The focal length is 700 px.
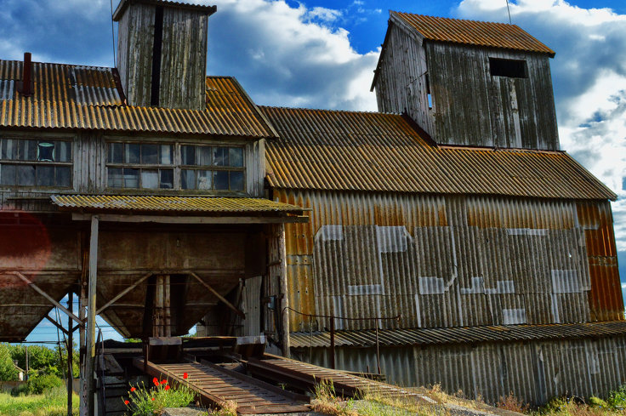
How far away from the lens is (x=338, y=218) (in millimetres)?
22122

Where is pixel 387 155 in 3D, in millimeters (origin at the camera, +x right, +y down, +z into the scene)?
(2656, -1908, 25160)

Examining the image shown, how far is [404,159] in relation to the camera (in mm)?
25127

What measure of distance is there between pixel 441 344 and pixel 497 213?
5395mm

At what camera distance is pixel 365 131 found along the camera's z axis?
26559mm

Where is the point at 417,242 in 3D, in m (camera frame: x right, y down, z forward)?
(3.39, 1.12, 23.19)

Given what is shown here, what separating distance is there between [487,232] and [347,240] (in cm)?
537

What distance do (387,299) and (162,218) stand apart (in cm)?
817

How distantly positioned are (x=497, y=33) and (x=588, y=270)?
1061 centimetres

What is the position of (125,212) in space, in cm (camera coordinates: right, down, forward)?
(-474, 11, 1742)

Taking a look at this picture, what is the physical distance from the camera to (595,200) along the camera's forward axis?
26267mm

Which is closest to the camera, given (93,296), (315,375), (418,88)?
(315,375)

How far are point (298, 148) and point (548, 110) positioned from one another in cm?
1153

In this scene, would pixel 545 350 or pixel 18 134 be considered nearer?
pixel 18 134

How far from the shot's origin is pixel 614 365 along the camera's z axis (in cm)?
2475

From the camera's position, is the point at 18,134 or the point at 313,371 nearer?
the point at 313,371

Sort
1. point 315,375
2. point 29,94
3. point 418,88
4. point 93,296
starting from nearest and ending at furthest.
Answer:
1. point 315,375
2. point 93,296
3. point 29,94
4. point 418,88

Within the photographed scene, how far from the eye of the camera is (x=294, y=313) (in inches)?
822

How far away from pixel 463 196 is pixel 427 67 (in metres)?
6.02

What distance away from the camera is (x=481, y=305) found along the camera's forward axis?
78.4 feet

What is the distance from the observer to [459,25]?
2958 cm

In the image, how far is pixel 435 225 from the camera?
77.3 ft
